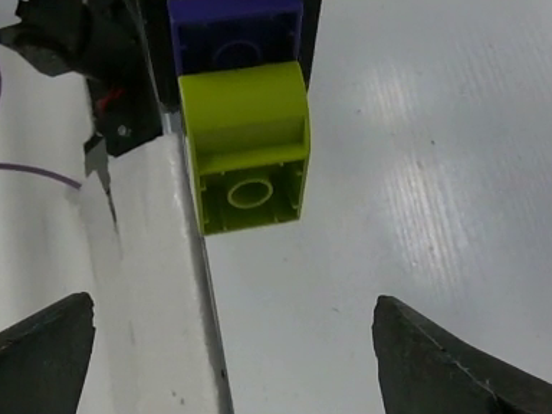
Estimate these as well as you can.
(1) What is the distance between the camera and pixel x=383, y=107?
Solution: 41.9 cm
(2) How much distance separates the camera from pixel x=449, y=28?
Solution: 40.1 cm
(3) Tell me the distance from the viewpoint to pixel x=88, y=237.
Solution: 57.9 cm
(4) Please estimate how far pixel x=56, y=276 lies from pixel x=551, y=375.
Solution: 48.9 cm
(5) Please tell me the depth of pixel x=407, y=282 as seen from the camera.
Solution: 38.9 cm
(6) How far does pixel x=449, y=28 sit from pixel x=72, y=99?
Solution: 42.0 cm
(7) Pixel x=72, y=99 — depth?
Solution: 63.4 cm
